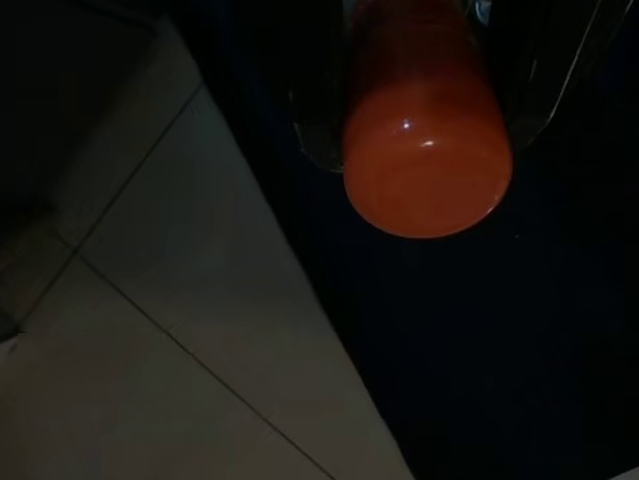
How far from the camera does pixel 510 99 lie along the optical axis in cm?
7.5

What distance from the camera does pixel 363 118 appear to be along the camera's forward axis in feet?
0.229

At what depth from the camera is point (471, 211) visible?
2.87 inches

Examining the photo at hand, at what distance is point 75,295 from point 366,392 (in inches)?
19.60

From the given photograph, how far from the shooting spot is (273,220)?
2.707ft

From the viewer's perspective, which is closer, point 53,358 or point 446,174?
point 446,174

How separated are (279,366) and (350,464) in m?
0.194

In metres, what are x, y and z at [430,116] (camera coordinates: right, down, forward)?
(0.014, -0.015, 0.065)

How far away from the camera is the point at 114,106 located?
0.785 meters

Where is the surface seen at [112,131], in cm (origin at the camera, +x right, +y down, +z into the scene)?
(-30.2, -15.9, 81.3)

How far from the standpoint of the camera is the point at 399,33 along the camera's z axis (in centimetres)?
7.6

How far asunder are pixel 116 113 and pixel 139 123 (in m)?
0.054

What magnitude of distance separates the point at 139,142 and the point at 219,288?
0.846ft

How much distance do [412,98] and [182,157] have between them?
81.3 centimetres

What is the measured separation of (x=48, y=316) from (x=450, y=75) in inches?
38.98

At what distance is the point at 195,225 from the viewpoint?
2.806 feet

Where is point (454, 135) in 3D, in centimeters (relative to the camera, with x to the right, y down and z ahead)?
(1.7, -1.3, 6.5)

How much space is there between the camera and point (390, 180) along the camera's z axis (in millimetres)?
68

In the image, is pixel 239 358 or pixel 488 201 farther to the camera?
pixel 239 358

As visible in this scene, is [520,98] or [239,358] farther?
[239,358]

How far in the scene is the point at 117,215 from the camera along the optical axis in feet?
2.893
